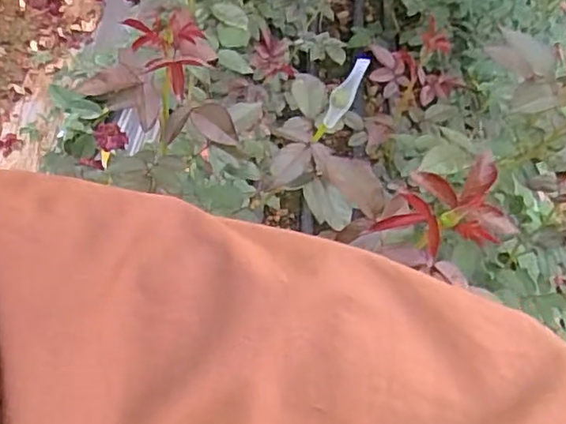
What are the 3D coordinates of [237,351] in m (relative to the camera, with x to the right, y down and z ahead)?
(-0.015, 0.044, 0.190)

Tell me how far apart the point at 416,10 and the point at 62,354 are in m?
1.10

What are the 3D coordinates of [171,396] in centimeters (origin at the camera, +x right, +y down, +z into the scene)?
(-3.5, 5.7, 18.3)

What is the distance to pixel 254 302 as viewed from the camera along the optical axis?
0.645 feet

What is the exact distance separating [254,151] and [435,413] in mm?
289

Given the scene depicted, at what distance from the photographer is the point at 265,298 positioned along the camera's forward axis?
0.20 m

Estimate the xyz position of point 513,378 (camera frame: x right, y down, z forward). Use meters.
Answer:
(0.080, 0.058, 0.228)

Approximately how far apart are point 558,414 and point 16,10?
1.84 m

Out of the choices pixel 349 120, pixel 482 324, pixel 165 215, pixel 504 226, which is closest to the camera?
pixel 165 215

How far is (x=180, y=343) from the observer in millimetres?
191

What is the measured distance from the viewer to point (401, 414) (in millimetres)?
219

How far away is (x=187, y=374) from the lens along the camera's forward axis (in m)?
0.19

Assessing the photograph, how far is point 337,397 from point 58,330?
99mm

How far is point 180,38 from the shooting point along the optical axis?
42.5 cm

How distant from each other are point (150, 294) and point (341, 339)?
6.8 cm

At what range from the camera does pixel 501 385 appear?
227 millimetres

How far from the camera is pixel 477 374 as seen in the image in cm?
22.7

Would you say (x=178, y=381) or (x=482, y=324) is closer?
(x=178, y=381)

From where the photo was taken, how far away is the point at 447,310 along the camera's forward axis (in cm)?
23.2

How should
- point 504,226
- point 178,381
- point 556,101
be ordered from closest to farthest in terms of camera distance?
1. point 178,381
2. point 504,226
3. point 556,101

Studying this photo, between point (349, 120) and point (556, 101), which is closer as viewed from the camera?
point (556, 101)

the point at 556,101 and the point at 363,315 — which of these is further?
the point at 556,101
